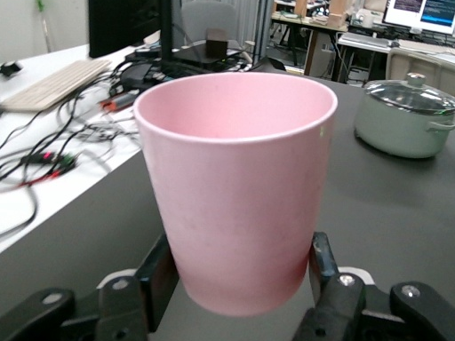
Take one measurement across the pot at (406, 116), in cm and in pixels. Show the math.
True size: about 21.5 cm
Edge pixels: (397, 155), (418, 73)
Apparent size = sqrt((418 - 397)^2 + (155 - 73)^2) = 85 px
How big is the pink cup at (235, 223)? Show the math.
True size: about 9.7 cm
Edge pixels: (235, 73), (235, 315)
Apparent size = 315 - 73 = 242 px
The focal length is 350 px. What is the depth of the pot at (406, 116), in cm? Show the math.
Distance from the camera = focal length * true size / apparent size = 350 * 21.5 / 85 = 88.5 cm
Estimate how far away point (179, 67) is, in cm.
108.2
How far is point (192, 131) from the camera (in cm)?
14.6
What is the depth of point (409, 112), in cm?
80.4
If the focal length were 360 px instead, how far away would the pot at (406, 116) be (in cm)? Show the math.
Distance from the camera = focal length * true size / apparent size = 360 * 21.5 / 85 = 91.1 cm
